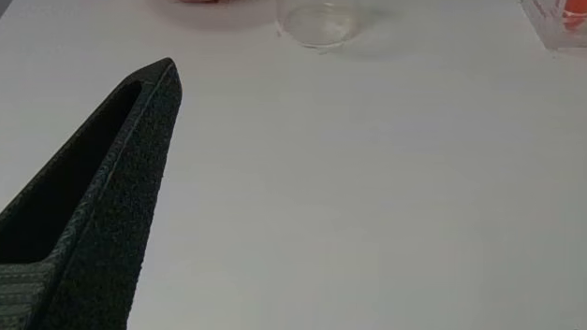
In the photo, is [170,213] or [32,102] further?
[32,102]

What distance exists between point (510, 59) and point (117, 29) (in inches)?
13.62

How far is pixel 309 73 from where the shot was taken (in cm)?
49.5

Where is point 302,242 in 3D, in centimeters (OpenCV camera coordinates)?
(0.7, 4.7, 38.0)

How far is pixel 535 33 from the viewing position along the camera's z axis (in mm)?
520

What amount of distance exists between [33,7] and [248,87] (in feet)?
0.775

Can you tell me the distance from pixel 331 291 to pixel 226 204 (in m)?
0.094

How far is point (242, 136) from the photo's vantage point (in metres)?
0.448

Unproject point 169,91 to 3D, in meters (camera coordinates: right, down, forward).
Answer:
(-0.023, -0.014, 0.119)

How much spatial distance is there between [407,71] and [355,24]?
0.079 metres

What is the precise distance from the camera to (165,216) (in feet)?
1.312

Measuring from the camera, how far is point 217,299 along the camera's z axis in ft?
1.170

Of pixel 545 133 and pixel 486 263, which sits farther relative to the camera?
pixel 545 133

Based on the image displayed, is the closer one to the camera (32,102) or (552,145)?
(552,145)

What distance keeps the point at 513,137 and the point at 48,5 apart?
433 millimetres

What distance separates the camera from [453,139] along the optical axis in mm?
434

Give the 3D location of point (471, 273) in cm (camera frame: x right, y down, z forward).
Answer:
(10.6, 6.4, 35.8)

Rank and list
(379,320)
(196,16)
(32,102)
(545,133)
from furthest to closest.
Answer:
(196,16), (32,102), (545,133), (379,320)

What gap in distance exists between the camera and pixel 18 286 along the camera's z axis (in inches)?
3.07

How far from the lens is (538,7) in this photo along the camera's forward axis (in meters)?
0.536

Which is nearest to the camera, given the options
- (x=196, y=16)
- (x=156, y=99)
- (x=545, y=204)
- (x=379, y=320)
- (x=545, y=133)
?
(x=156, y=99)

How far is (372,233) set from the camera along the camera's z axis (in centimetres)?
38.1

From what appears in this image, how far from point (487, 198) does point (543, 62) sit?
16.9 cm
